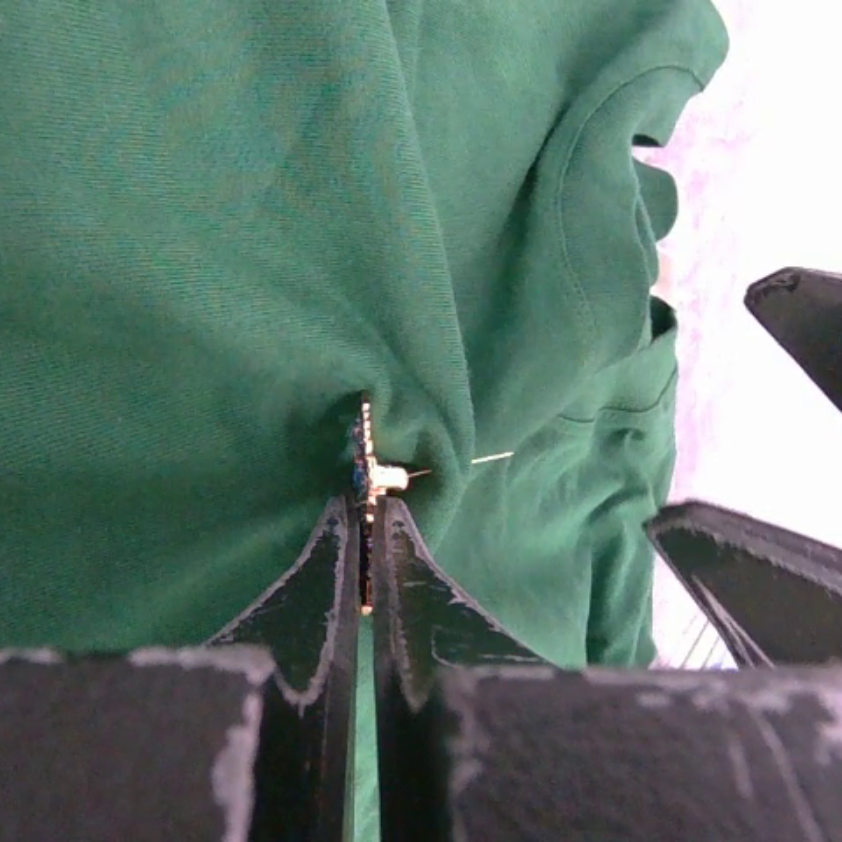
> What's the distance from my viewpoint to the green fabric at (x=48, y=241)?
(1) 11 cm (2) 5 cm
1
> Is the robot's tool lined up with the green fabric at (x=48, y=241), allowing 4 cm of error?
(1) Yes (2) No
2
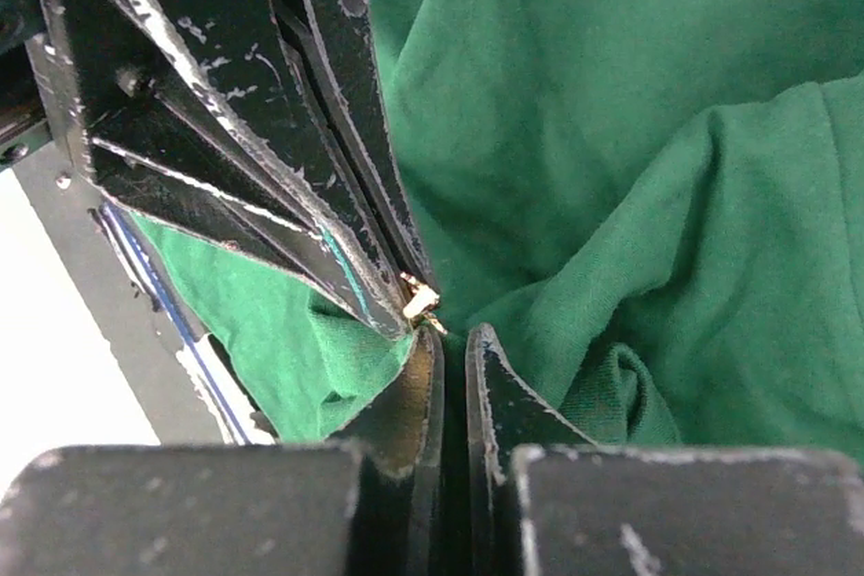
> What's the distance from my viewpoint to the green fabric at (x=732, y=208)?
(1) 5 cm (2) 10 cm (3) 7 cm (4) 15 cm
4
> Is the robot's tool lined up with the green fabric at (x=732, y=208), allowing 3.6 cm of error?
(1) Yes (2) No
2
